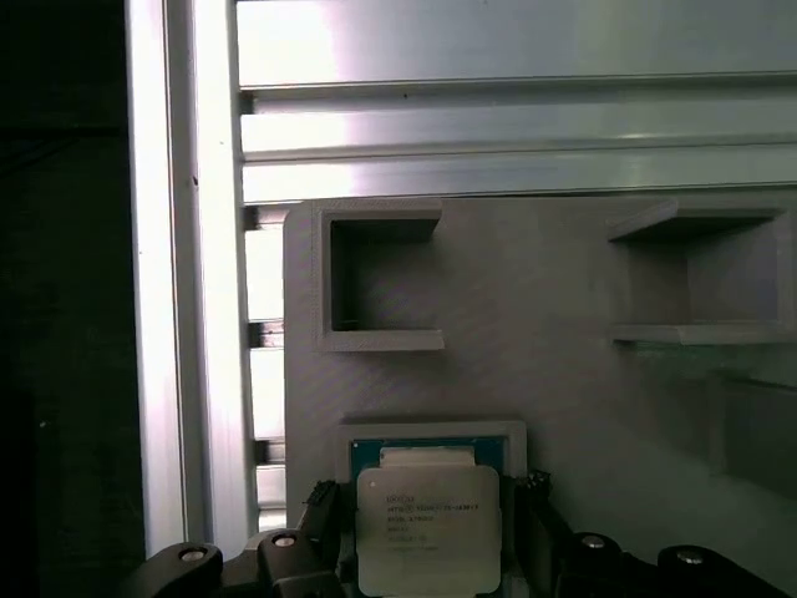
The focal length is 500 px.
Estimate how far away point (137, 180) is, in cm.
16.6
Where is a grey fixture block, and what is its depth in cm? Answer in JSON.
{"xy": [364, 239], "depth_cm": 15.4}
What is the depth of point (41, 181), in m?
0.98
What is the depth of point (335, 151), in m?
0.17
